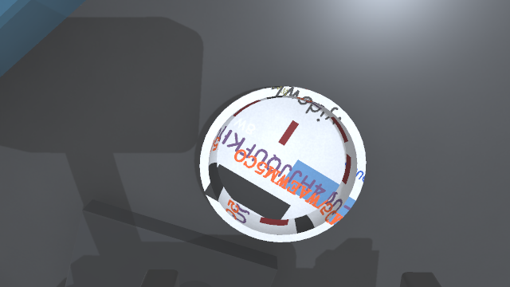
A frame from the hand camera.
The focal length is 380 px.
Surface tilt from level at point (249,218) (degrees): 72
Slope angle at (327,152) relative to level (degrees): 0
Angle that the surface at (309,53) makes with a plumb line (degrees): 90
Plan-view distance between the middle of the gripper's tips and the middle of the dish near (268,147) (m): 0.03
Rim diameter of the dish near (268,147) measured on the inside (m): 0.05
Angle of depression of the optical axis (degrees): 73
